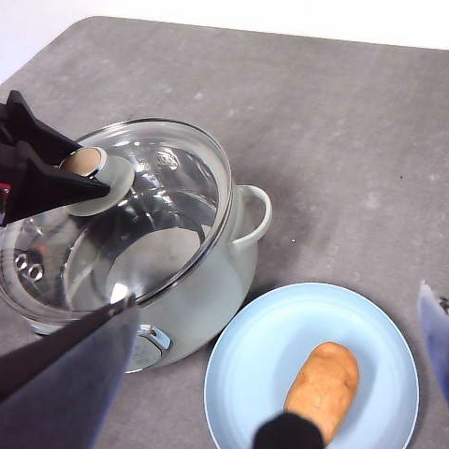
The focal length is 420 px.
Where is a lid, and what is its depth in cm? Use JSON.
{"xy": [61, 262], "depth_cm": 46.4}
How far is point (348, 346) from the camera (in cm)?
42.4
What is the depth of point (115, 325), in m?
0.094
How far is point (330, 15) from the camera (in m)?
0.723
